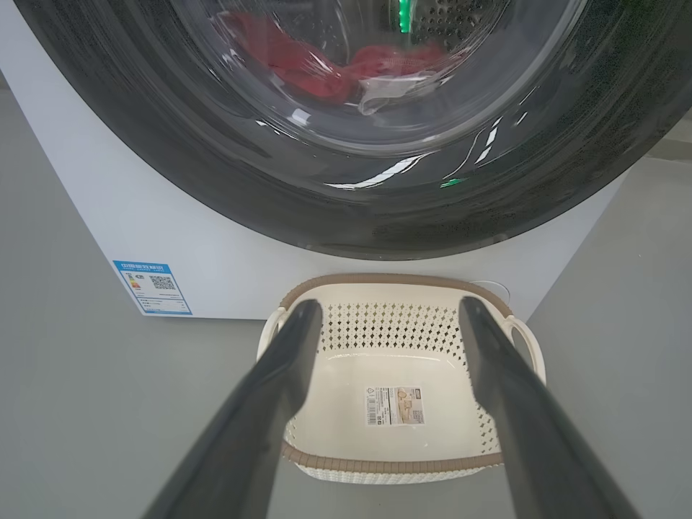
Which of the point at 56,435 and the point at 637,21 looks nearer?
the point at 637,21

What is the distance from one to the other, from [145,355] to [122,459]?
13.7cm

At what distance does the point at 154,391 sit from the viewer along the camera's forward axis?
47.9cm

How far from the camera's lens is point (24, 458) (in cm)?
41.3

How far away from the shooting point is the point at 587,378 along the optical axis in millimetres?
533

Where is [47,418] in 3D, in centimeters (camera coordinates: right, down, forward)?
(-36.3, 19.4, 44.8)

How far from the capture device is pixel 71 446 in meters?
0.43

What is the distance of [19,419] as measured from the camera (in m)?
0.44

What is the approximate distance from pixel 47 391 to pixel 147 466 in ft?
0.56

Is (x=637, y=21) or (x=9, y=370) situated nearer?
(x=637, y=21)

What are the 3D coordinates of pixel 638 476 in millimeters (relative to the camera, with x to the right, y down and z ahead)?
(417, 312, 427)

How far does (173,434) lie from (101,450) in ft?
0.25

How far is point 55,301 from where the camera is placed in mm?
564

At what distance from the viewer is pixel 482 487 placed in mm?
416

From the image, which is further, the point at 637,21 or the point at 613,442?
the point at 613,442

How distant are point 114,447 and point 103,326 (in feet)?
0.61

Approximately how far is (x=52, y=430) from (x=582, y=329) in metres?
0.82

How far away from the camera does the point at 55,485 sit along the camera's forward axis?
39.7 centimetres

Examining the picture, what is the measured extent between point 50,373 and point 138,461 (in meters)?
0.18

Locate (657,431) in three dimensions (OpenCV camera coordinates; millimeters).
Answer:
(493, 273, 474)

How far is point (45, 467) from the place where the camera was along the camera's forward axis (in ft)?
1.34
